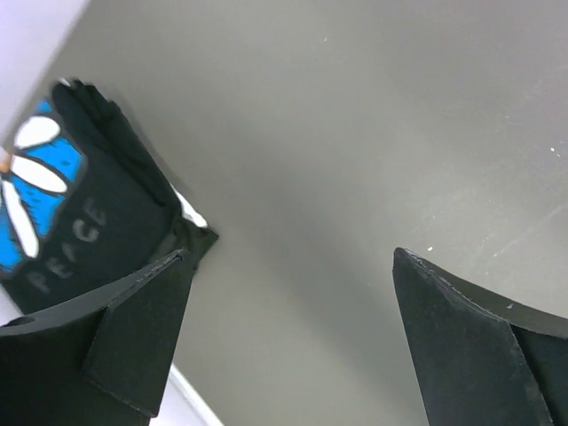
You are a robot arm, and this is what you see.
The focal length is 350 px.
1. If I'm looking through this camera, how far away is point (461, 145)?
12.2 inches
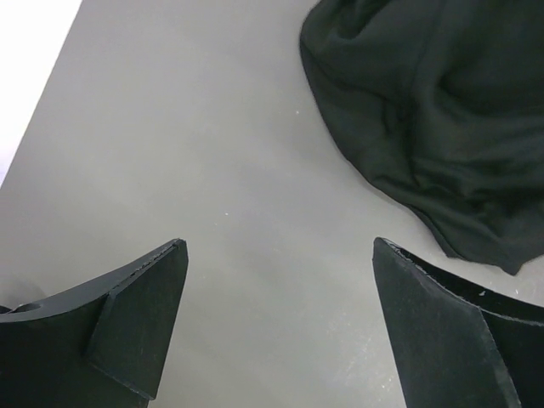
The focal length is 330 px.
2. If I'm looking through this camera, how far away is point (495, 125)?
8.7 inches
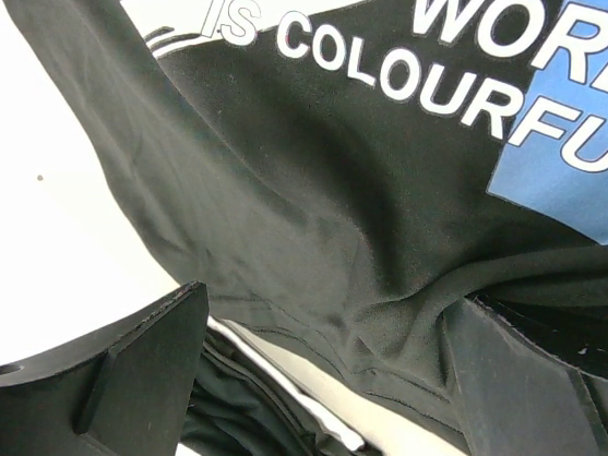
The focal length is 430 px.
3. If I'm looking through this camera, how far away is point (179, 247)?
10.7 inches
